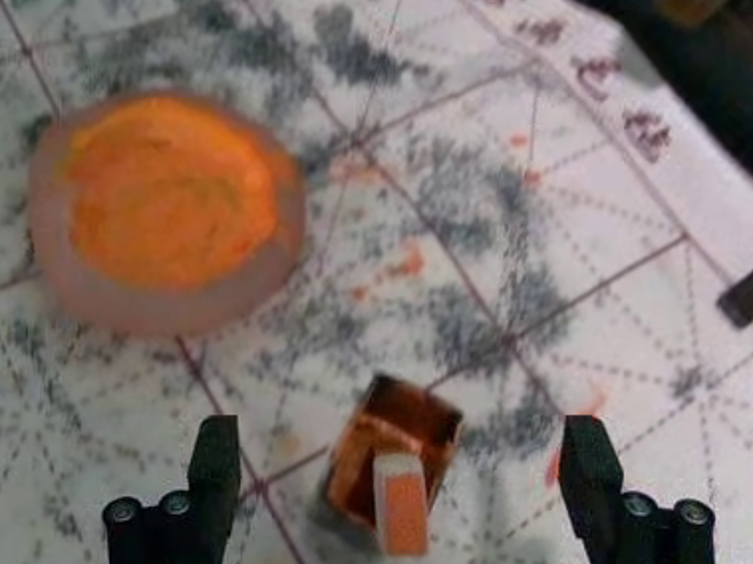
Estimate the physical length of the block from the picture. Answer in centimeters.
roughly 2.2 cm

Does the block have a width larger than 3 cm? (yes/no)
no

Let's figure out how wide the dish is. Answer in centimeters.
roughly 9.2 cm

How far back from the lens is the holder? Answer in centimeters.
roughly 20.8 cm

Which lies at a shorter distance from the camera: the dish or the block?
the block

